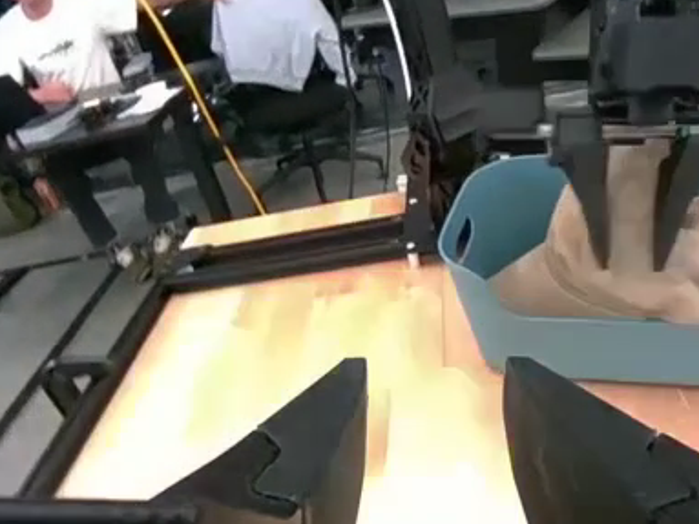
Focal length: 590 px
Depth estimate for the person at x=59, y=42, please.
95.0 inches
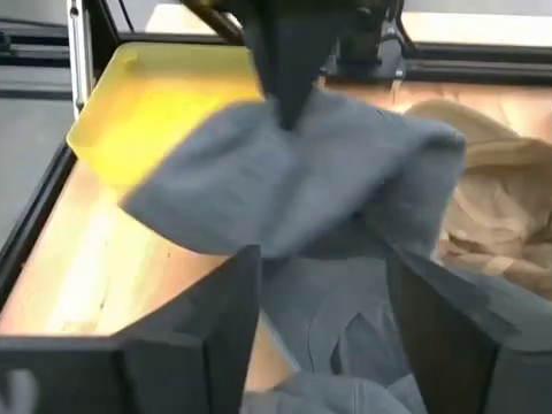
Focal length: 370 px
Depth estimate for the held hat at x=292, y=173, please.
8.2 inches
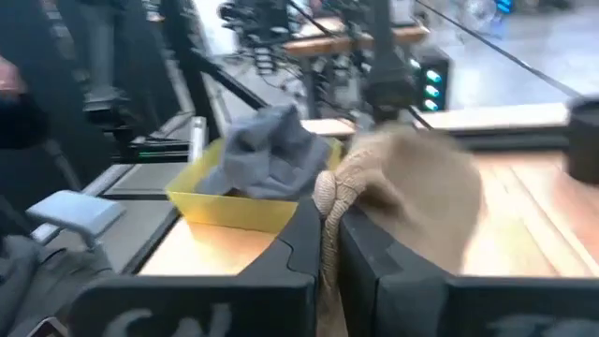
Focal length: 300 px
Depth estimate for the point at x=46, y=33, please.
79.0 inches
